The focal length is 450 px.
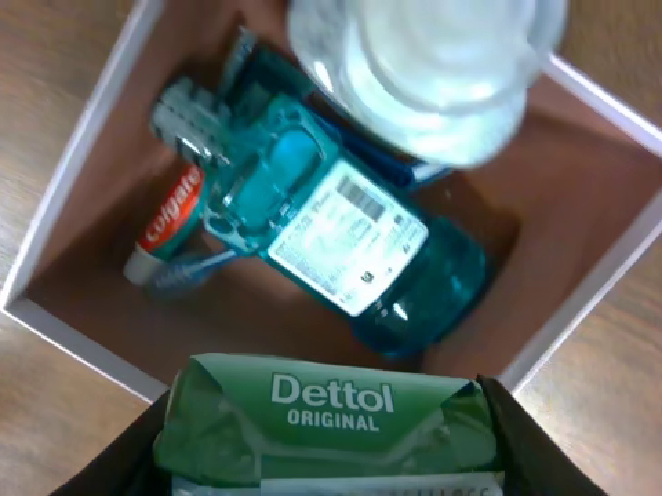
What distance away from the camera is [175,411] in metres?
0.07

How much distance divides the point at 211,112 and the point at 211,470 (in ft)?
0.54

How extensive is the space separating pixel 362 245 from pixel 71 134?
0.18 meters

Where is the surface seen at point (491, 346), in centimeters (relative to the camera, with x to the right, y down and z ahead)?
(7.1, 4.4, 20.3)

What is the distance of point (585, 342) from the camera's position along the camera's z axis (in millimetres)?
273

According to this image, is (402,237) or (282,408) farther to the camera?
(402,237)

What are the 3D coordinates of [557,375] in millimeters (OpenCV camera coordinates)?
(136, 77, 278)

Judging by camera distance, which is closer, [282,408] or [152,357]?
[282,408]

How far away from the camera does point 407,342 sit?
23.9 centimetres

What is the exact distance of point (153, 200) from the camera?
249 mm

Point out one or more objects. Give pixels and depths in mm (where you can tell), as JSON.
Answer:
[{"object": "blurred rounded white cap", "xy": [425, 55], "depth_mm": 82}, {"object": "red-and-white toothpaste tube", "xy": [171, 219], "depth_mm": 234}, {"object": "clear teal bottle", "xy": [346, 248]}, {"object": "soft green-and-white Dettol packet", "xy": [327, 405], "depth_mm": 73}]

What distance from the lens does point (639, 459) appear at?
11.47 inches

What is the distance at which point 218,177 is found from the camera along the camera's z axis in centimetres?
20.8

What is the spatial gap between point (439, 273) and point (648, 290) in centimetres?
13.2

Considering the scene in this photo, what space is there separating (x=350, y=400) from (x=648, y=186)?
0.512ft

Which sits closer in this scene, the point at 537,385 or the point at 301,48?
the point at 301,48

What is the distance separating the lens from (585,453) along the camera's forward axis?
0.956 ft

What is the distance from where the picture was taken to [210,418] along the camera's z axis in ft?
0.23
